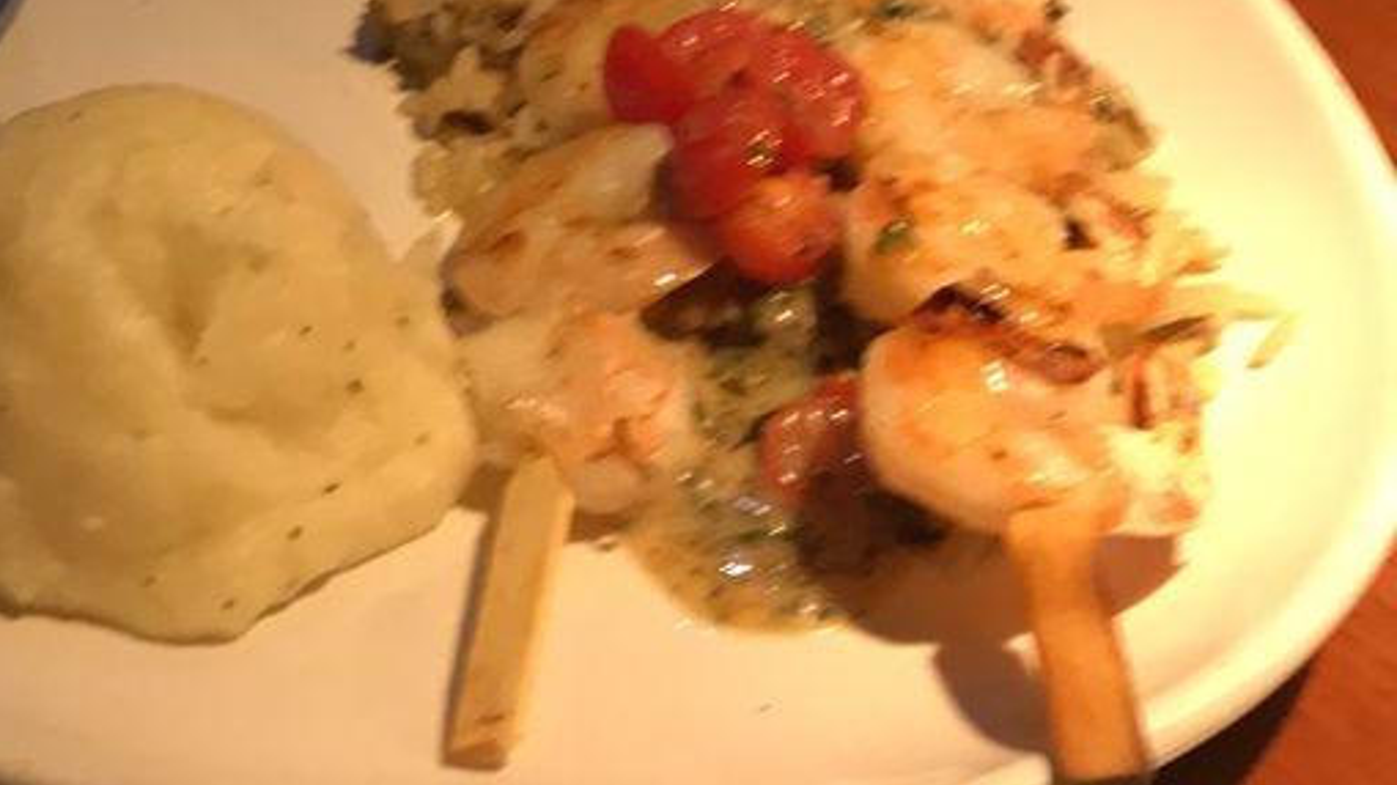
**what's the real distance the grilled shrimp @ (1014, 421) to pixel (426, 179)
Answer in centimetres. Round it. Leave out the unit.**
11

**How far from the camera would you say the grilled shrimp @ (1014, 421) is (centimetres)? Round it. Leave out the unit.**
45

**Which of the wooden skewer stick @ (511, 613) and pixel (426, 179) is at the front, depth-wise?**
wooden skewer stick @ (511, 613)

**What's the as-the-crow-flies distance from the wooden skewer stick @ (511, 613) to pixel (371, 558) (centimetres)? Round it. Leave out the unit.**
2

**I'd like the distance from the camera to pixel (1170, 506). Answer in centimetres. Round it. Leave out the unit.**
46

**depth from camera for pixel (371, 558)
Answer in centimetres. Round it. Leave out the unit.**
46

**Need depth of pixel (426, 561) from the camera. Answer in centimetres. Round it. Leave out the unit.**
46

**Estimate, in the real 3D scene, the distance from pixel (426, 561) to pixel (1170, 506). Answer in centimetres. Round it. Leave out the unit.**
9

